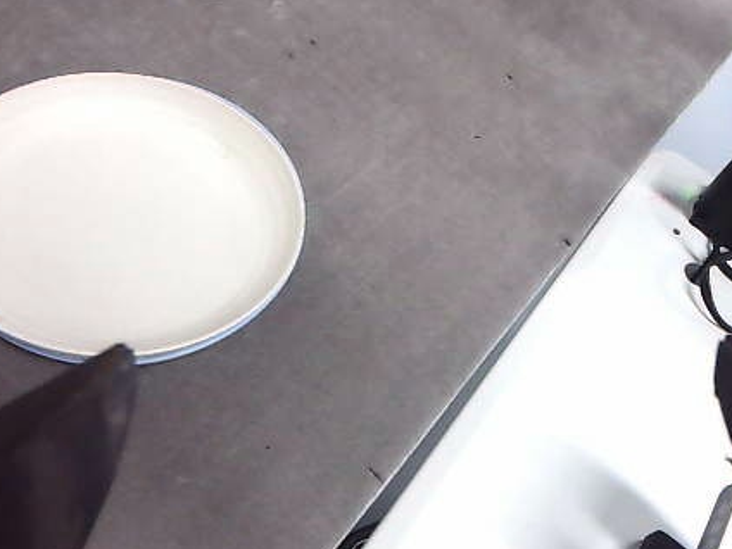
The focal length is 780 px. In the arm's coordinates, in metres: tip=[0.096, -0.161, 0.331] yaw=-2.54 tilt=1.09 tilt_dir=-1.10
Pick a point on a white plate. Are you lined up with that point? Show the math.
White plate: at (107, 213)
Going straight down, the gripper lands: below the image
Gap right in the image ≈ -0.126 m
Gap up in the image ≈ 0.234 m
Image right, in the arm's axes = (cos(yaw), sin(yaw)) = (cos(-2.54), sin(-2.54)) = (-0.824, -0.566)
Image up, in the arm's axes = (-sin(yaw), cos(yaw)) = (0.566, -0.824)
Move = gap right × image right + gap up × image up = -0.126 × (-0.824, -0.566) + 0.234 × (0.566, -0.824) = (0.236, -0.121) m
New position = tip + move = (0.096, -0.161) + (0.236, -0.121) = (0.332, -0.282) m
Length of the move = √(0.236² + (-0.121)²) = 0.265 m
Lined up (within 0.02 m)? 0.265 ≥ 0.02, so no
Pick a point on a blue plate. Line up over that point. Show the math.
Blue plate: at (263, 301)
Going straight down, the gripper lands: below the image
Gap right in the image ≈ -0.027 m
Gap up in the image ≈ 0.183 m
Image right, in the arm's axes = (cos(yaw), sin(yaw)) = (cos(-2.54), sin(-2.54)) = (-0.824, -0.566)
Image up, in the arm's axes = (-sin(yaw), cos(yaw)) = (0.566, -0.824)
Move = gap right × image right + gap up × image up = -0.027 × (-0.824, -0.566) + 0.183 × (0.566, -0.824) = (0.126, -0.136) m
New position = tip + move = (0.096, -0.161) + (0.126, -0.136) = (0.222, -0.297) m
Length of the move = √(0.126² + (-0.136)²) = 0.185 m
Lined up before the move (within 0.02 m)? 0.185 ≥ 0.02, so no
